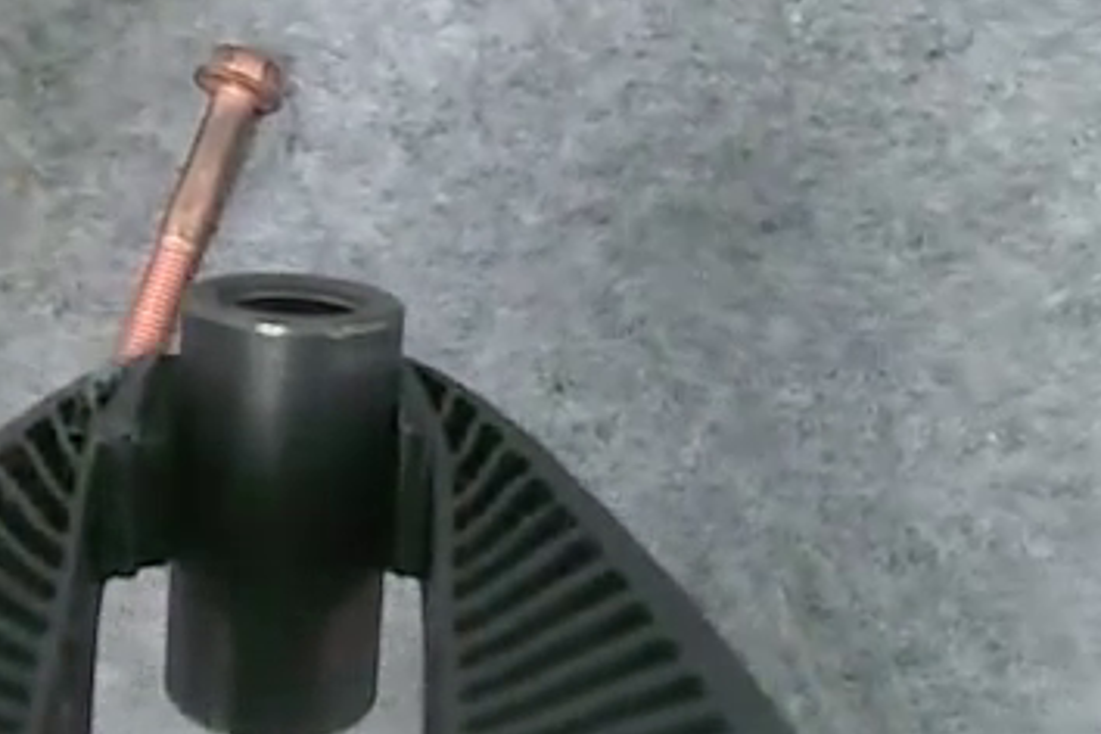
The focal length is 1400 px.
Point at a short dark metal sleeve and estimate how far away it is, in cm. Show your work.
Position in the image: (284, 461)
Endpoints: (179, 502), (390, 515)
Span in pixels = √((390 - 179)² + (515 - 502)²) = 211 px
Physical span ≈ 1.8 cm
Depth = focal length · physical span / span in pixels = 1400 · 1.8 / 211 = 11.9 cm
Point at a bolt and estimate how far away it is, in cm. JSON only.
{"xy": [244, 82], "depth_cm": 31.3}
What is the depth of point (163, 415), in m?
0.121
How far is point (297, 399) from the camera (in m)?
0.115
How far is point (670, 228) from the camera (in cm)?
30.4
